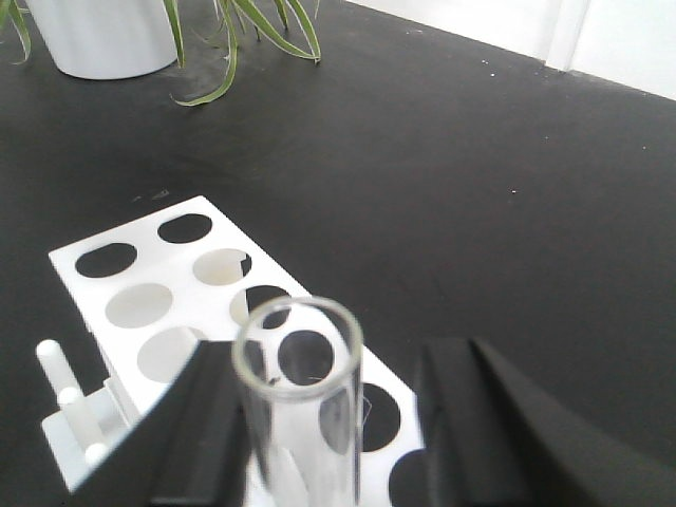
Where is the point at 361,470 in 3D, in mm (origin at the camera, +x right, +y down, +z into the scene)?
(7, 66, 149)

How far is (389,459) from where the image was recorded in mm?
151

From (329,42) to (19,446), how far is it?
590 millimetres

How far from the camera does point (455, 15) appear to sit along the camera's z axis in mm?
716

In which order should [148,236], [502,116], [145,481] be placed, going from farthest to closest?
1. [502,116]
2. [148,236]
3. [145,481]

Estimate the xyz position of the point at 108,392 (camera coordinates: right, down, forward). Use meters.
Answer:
(-0.117, 0.080, 0.269)

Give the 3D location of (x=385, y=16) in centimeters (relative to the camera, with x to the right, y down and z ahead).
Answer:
(7.1, -33.0, 78.5)

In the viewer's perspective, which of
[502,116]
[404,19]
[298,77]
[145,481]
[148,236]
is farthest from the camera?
[404,19]

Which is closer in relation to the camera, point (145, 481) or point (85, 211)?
point (145, 481)

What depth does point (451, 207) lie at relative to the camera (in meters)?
0.411

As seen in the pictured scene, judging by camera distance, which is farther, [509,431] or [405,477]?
[405,477]

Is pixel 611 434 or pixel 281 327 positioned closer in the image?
pixel 281 327

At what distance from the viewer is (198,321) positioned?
0.626 ft

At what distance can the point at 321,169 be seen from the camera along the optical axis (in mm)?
451

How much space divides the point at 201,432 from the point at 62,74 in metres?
0.625

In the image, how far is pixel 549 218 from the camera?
40.3 centimetres

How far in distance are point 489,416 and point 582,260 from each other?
31.5 cm

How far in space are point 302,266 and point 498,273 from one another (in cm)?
13.2

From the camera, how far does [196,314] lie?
19.3 cm

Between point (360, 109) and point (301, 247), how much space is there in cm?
22.9

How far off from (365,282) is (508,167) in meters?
0.196

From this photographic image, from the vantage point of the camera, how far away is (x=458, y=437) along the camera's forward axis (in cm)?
8.2

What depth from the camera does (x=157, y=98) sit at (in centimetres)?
55.3
